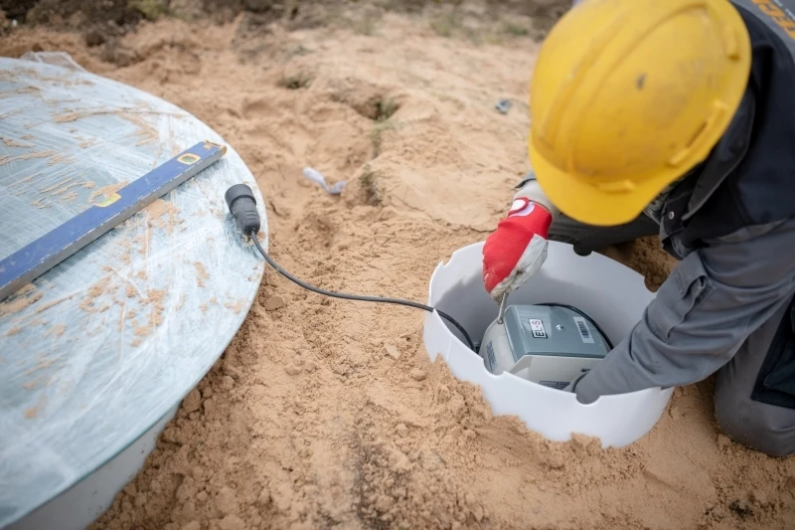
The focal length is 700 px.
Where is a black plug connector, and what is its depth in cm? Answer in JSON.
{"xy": [242, 208], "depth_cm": 120.0}
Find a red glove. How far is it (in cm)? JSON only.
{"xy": [516, 248], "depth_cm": 114.3}
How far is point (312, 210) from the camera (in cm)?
149.2
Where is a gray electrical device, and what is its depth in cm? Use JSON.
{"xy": [543, 344], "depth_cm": 115.1}
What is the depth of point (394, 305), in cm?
129.2
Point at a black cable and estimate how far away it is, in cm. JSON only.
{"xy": [357, 295], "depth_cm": 122.2}
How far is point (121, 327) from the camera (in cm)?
103.8
